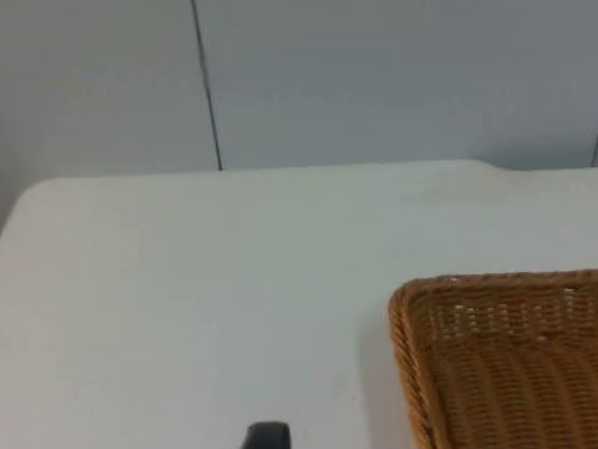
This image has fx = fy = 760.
Please report the distance between the lens and the basket located at (410, 372). Use centimetres.
Answer: 52.7 centimeters
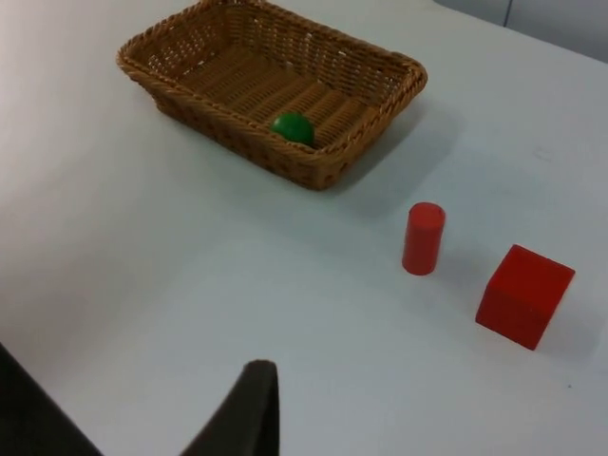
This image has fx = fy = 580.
Please report the distance between the lens and the red cube located at (524, 295). Use centimetres.
Answer: 40.5 centimeters
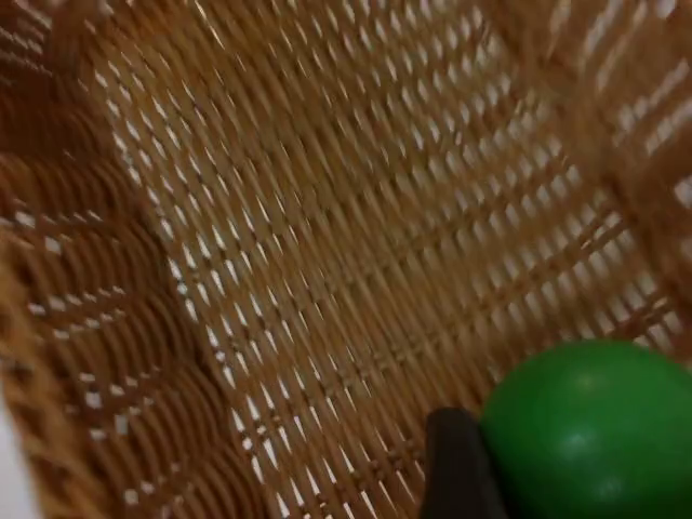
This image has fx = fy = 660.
Please report the distance between the lens and the point at (462, 471). Use centimetres.
Answer: 8.9 centimeters
